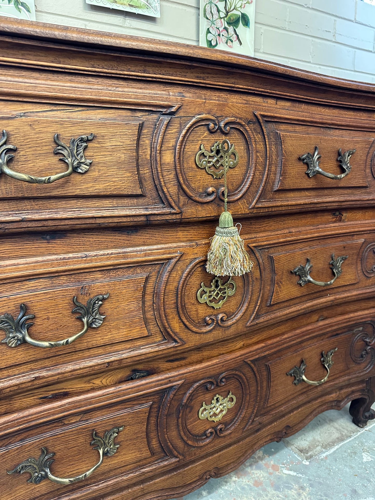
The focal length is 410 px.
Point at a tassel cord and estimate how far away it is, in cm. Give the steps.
Pixel: (225, 178)
Edges: (225, 211), (228, 148)
Size in the image = sqrt((228 - 225)^2 + (211 - 148)^2) = 63 px
Actual size ≈ 11.2 cm
Distance from the camera = focal length * actual size / size in the image = 410 * 11.2 / 63 = 72.9 cm
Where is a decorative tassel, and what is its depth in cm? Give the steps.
Pixel: (227, 237)
Edges: (225, 140), (228, 275)
Size in the image = sqrt((228 - 225)^2 + (275 - 140)^2) = 135 px
Actual size ≈ 23.5 cm
Distance from the camera = focal length * actual size / size in the image = 410 * 23.5 / 135 = 71.4 cm
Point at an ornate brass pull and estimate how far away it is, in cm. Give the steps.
Pixel: (47, 460)
Edges: (8, 473), (118, 444)
Size in the image = sqrt((118 - 8)^2 + (473 - 444)^2) = 114 px
Actual size ≈ 19.4 cm
Distance from the camera = focal length * actual size / size in the image = 410 * 19.4 / 114 = 69.8 cm
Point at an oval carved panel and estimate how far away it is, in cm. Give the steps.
Pixel: (208, 138)
Edges: (207, 202), (220, 118)
Size in the image = sqrt((220 - 207)^2 + (202 - 118)^2) = 85 px
Actual size ≈ 14.8 cm
Distance from the camera = focal length * actual size / size in the image = 410 * 14.8 / 85 = 71.4 cm
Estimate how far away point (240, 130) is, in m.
0.729
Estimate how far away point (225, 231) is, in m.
0.702
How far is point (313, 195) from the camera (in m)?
0.856
